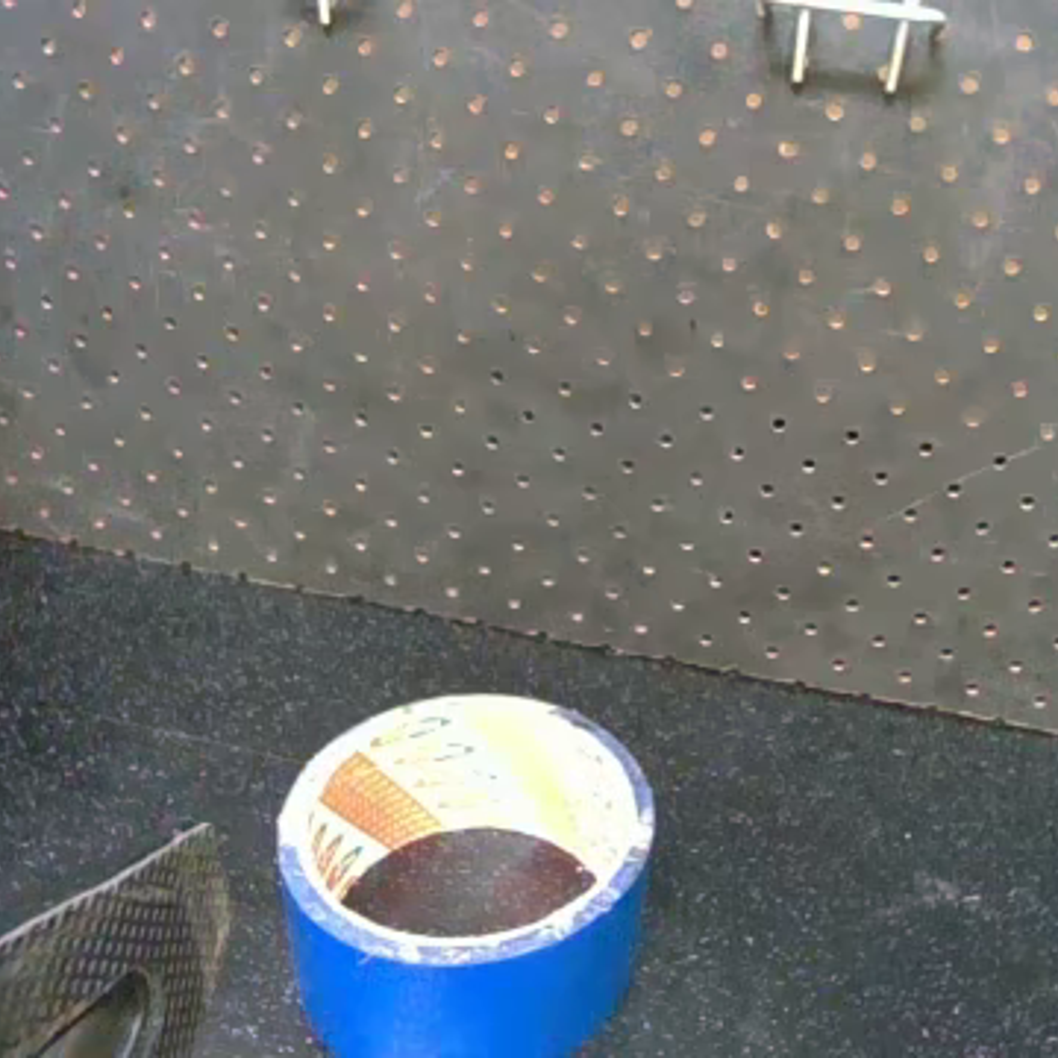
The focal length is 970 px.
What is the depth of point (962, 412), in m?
0.325
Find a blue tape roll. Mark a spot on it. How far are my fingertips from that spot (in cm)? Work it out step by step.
Where the fingertips would meet: at (673, 834), depth ≈ 9.9 cm
Blue tape roll: at (465, 985), depth ≈ 20.3 cm
Forward = object depth - fingertip depth = 20.3 - 9.9 = 10.4 cm
Right of the fingertips ≈ -4.3 cm
Down from the fingertips ≈ 6.4 cm
Distance = √(forward² + right² + down²) = √(10.4² + (-4.3)² + 6.4²) = 12.9 cm
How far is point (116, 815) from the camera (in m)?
0.287
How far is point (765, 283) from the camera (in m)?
0.319
